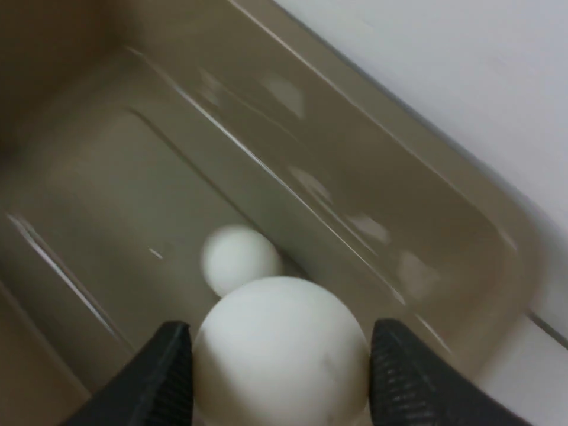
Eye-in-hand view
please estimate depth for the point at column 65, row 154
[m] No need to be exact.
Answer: 0.33m.
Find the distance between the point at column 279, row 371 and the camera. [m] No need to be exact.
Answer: Around 0.11m.
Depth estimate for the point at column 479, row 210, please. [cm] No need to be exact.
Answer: Looks like 25cm.
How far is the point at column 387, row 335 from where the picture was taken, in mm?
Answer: 107mm or so.
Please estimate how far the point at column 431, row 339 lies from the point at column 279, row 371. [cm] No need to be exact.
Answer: roughly 20cm
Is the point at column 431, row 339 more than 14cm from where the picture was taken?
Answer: Yes.
